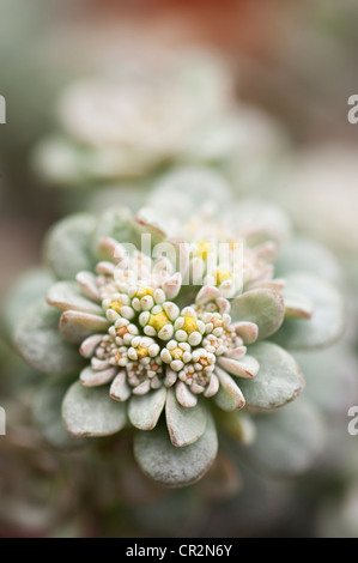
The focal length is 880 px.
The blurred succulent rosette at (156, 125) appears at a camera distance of 18.6 cm.
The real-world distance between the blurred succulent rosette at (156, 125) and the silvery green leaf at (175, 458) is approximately 8.3 cm.
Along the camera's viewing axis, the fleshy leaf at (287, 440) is 14.3 cm out.
